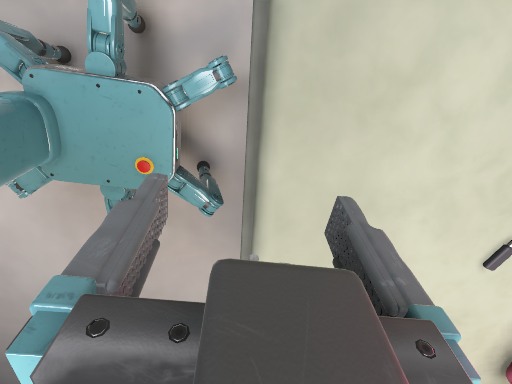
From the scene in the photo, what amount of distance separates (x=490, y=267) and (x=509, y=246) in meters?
0.03

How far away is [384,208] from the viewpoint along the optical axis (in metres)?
0.28

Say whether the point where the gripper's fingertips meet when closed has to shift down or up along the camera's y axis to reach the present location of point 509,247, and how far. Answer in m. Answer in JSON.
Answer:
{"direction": "down", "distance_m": 0.054}

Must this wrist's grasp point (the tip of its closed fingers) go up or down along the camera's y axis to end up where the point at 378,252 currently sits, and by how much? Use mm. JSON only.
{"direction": "down", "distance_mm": 18}

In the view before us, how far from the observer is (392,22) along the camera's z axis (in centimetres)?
20.5

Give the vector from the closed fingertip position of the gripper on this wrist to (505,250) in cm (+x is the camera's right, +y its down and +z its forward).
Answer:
(28.2, 5.8, 14.7)

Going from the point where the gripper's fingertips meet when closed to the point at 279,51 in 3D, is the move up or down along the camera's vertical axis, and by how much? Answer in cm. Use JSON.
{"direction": "up", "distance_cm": 11.9}

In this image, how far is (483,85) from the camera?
0.23 meters

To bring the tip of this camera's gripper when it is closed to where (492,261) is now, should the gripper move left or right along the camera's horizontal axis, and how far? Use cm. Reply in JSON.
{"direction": "right", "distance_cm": 27.4}

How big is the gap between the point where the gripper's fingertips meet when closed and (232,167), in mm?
857

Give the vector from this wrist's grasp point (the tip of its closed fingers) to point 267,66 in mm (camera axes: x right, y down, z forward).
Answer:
(12, -113, 70)

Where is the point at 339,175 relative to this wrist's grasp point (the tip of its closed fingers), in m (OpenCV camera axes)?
(0.083, -0.024, 0.104)

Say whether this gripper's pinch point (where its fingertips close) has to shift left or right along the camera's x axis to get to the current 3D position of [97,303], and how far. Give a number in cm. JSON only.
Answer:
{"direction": "left", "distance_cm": 3.6}

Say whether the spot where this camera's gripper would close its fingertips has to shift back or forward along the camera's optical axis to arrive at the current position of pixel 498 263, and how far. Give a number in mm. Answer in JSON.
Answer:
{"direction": "forward", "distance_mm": 154}

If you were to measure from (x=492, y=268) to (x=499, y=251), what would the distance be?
0.02 metres

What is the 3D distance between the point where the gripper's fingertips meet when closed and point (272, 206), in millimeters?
120

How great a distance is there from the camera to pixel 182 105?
2.179 feet

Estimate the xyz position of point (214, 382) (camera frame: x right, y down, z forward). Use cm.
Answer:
(-0.5, 2.5, 3.5)

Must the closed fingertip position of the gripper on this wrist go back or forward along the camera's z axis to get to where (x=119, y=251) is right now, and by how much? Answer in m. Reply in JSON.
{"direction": "back", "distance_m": 0.064}
